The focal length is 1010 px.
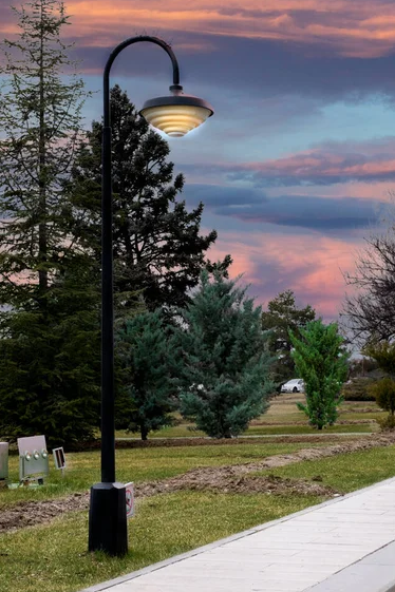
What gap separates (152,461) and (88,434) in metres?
11.8

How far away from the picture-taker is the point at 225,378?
107 feet

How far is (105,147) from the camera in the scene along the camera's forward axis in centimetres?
1032

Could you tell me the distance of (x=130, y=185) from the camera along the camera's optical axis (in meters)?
60.5

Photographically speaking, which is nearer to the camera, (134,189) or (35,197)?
(35,197)

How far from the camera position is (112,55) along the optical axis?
10258 millimetres

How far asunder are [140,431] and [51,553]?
26.1 meters

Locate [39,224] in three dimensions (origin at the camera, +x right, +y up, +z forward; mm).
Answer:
(-5166, 2350, 33101)

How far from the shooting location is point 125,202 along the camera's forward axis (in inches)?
2344

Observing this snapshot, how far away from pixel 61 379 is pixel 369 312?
60.3ft

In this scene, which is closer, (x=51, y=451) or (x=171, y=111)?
(x=171, y=111)

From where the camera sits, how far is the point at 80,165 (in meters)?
35.4

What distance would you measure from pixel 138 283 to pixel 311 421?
22.7 metres

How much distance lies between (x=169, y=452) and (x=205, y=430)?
7302 millimetres

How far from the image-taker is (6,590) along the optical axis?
8349 millimetres

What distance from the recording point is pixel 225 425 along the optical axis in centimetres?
3232

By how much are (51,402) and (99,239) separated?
988 cm

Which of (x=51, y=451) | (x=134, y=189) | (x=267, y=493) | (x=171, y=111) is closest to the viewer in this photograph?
(x=171, y=111)

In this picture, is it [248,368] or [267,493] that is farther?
[248,368]

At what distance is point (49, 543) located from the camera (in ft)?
35.1

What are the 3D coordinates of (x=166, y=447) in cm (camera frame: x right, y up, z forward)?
(-87, -424, 2819)

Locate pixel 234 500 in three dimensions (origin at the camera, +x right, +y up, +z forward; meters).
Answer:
(0.52, -2.84, 14.00)

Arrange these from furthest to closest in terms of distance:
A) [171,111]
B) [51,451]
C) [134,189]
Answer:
[134,189]
[51,451]
[171,111]
